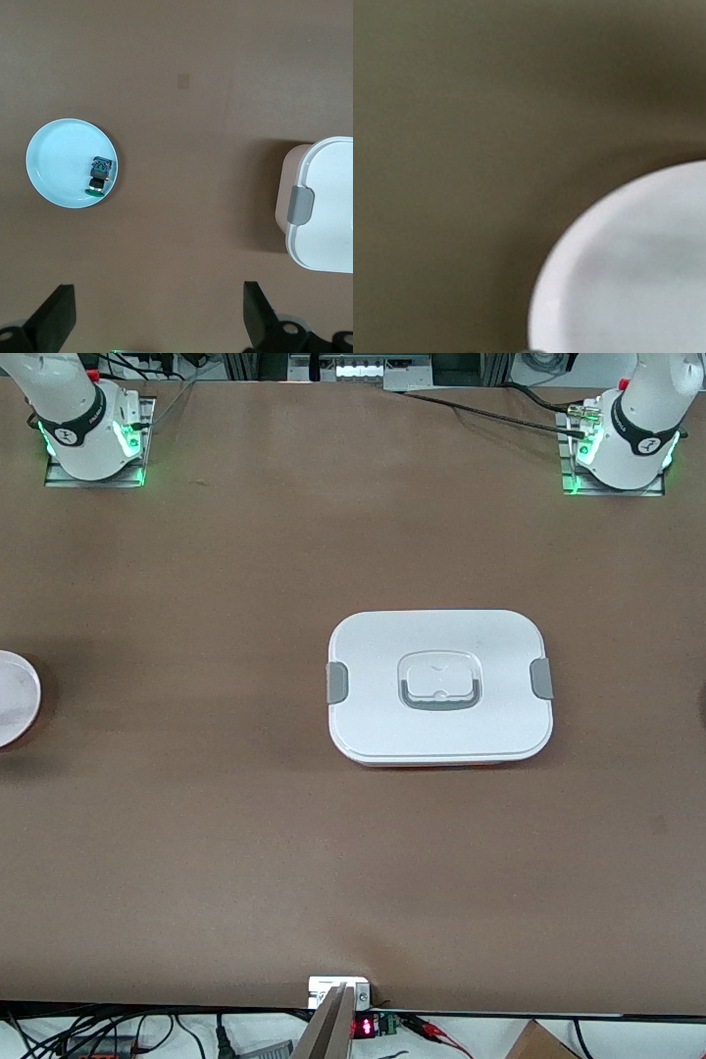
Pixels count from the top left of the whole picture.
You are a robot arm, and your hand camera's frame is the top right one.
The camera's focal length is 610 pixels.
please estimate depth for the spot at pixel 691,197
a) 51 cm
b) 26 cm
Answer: b)
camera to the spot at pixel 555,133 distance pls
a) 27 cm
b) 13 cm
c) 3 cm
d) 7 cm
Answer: a)
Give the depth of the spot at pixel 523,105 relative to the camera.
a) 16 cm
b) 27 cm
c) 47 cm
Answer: b)
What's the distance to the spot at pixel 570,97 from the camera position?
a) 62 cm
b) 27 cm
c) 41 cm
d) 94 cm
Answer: b)
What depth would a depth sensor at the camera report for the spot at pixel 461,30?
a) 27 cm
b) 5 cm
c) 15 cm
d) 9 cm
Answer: a)
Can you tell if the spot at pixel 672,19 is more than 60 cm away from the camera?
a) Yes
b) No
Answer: b)
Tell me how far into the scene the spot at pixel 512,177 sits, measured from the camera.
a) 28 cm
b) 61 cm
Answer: a)
